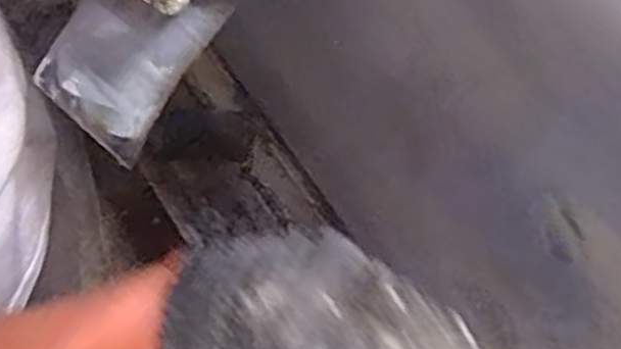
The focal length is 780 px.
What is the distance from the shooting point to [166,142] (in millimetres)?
996

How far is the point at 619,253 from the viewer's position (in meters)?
0.330

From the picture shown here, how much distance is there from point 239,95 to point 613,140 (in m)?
0.736

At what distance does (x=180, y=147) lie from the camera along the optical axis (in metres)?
0.993

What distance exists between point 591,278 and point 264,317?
0.500ft

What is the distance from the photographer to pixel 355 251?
0.335 m

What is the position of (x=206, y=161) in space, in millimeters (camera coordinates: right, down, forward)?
(-132, -17, 983)

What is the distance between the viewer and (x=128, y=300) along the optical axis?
324 mm

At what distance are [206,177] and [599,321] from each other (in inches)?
26.35

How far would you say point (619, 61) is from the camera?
255 mm

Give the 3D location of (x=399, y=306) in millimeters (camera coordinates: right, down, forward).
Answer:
(36, 53, 320)

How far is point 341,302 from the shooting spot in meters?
0.314

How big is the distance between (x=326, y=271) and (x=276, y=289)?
23 mm

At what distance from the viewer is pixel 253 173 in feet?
3.185

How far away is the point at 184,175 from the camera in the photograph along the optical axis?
987mm

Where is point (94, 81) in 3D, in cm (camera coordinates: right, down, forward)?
(-11.3, -4.9, 40.2)
